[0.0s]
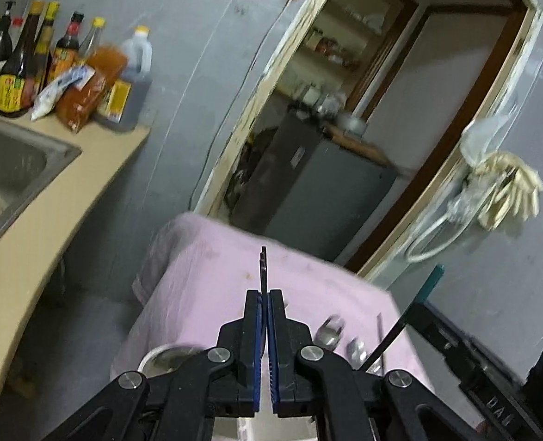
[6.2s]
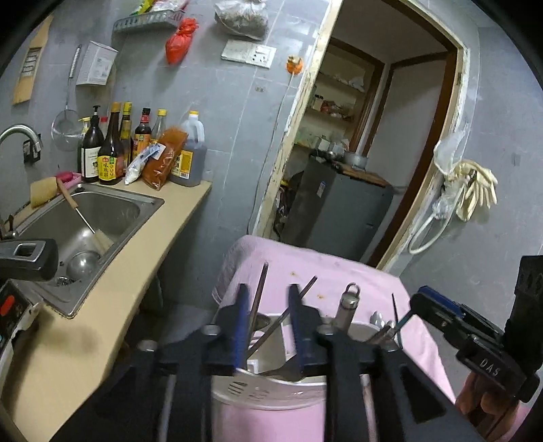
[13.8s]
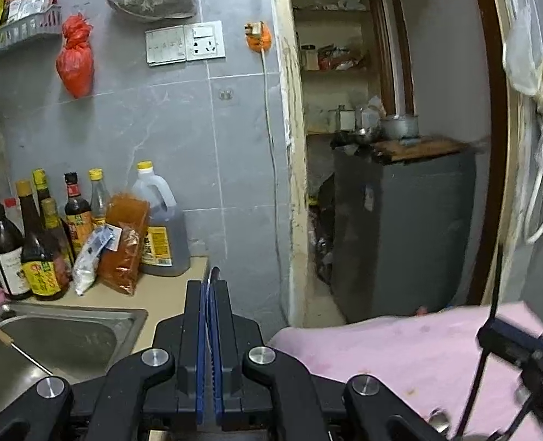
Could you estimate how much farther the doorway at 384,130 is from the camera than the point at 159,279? 73.5 cm
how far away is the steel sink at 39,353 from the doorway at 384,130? 149.9 cm
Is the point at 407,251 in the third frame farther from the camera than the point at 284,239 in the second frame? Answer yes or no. no
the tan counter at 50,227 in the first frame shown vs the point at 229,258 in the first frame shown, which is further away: the point at 229,258 in the first frame shown
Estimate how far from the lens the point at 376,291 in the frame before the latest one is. 46.7 cm
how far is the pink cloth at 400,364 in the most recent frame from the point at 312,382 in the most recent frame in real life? 43.3 cm
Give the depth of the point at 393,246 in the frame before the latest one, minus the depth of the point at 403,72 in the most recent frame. -76.1 cm
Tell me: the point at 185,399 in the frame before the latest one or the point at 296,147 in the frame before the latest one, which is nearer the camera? the point at 185,399 in the frame before the latest one
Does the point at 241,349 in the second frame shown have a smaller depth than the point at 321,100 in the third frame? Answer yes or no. yes
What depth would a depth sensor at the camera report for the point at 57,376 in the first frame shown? 62.4 cm
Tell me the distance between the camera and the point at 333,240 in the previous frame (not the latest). 129.8 cm
